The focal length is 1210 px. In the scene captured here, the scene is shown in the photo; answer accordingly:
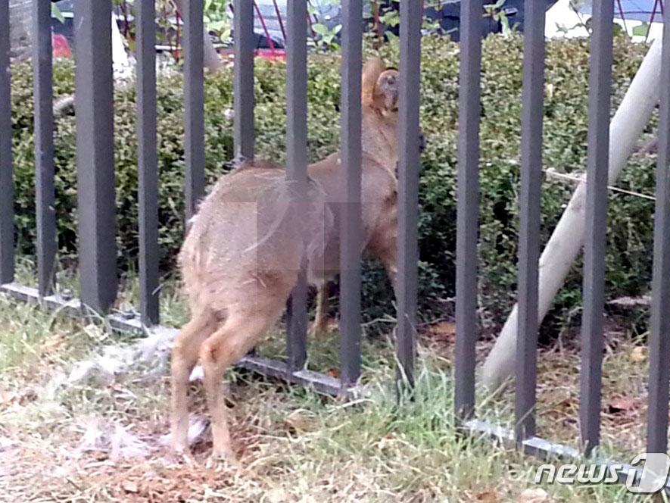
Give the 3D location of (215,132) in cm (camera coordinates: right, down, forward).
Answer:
(-54, -53, 542)

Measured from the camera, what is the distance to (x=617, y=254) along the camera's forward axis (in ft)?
15.4

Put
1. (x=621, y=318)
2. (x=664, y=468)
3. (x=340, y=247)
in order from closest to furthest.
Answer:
(x=664, y=468) → (x=340, y=247) → (x=621, y=318)

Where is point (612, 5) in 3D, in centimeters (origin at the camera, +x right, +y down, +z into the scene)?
(75, -66, 325)

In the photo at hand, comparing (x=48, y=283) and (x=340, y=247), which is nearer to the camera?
(x=340, y=247)

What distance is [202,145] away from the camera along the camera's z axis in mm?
4265

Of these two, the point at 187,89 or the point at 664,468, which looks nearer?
the point at 664,468

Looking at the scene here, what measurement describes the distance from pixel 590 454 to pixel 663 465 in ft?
0.75

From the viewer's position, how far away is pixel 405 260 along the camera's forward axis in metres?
3.73

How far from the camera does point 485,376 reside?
3.99 meters

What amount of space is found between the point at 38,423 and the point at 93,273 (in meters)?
0.89

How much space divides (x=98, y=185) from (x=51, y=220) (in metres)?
0.37

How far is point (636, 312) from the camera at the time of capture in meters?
4.81

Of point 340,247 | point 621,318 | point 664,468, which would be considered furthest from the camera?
point 621,318

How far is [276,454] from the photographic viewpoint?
12.0 ft

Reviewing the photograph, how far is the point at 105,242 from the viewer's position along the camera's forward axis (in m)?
4.69

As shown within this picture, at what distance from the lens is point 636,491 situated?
3251mm

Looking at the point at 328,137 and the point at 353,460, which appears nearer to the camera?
the point at 353,460

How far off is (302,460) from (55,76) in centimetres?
353

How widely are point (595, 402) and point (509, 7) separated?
883cm

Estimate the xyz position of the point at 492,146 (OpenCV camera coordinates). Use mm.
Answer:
(653, -435, 5013)

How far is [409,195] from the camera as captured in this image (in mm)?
3700

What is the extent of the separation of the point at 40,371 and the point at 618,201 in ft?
7.38
